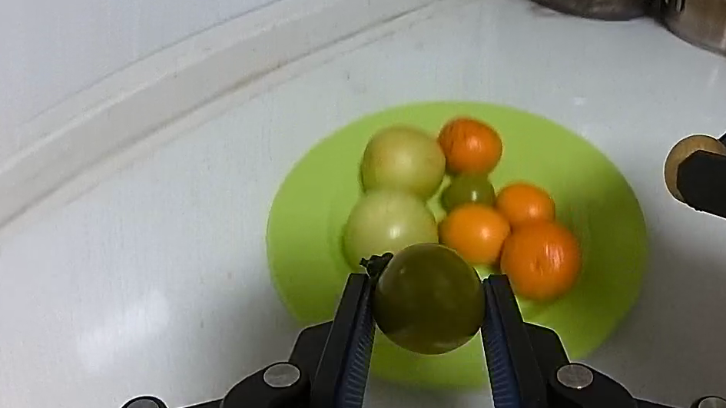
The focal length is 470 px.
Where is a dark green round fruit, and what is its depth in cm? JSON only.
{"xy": [430, 296], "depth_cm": 10.3}
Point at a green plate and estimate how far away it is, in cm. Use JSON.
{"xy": [596, 202], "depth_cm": 27.6}
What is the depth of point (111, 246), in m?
0.267
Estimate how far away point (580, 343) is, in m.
0.200
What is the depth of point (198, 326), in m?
0.226
